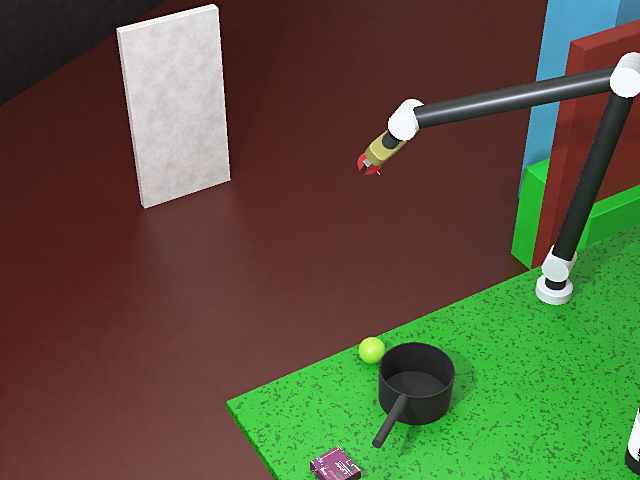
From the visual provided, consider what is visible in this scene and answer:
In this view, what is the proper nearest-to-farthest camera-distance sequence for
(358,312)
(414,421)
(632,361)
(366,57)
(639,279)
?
(414,421) < (632,361) < (639,279) < (358,312) < (366,57)

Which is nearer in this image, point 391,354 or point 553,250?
point 391,354

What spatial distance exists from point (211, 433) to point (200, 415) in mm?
87

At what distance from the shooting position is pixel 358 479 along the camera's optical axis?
6.900ft

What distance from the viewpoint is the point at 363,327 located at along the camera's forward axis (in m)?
3.600

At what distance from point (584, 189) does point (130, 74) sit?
203.5 cm

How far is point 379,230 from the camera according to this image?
4039 millimetres

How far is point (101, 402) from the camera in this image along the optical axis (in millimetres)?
3323

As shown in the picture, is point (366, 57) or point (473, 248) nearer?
point (473, 248)

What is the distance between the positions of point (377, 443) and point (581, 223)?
2.494ft

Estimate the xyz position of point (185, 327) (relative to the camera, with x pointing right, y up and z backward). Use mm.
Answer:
(-488, -317, -3601)

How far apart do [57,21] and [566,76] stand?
134.78 inches

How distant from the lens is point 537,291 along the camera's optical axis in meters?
2.539

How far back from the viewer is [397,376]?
7.641ft

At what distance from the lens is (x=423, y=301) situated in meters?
3.708

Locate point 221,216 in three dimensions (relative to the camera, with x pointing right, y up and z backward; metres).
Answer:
(-0.408, 0.097, -4.112)

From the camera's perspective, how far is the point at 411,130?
2.285 metres

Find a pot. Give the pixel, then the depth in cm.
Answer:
(413, 379), 232.2 cm
